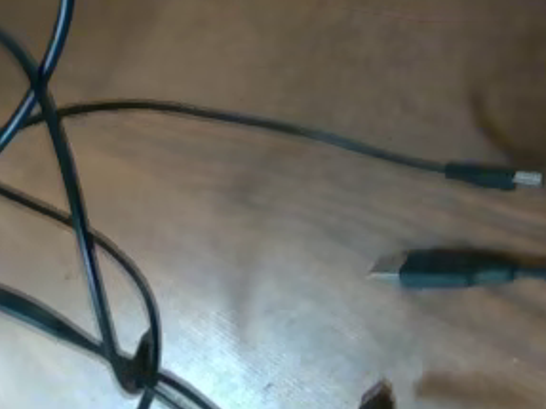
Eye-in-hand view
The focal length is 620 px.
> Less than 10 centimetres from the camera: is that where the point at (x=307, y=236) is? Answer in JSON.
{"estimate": false}
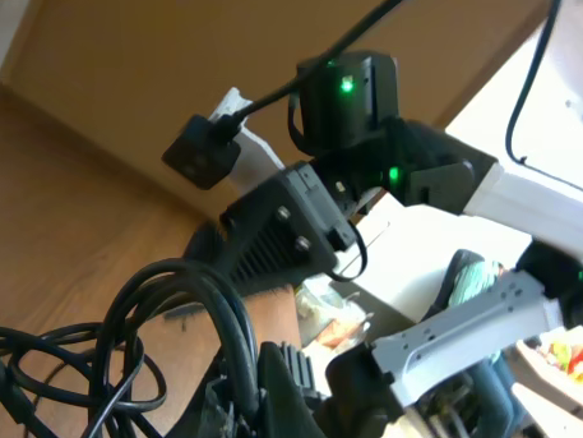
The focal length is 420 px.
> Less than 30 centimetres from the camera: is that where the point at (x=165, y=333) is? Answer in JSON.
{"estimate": false}
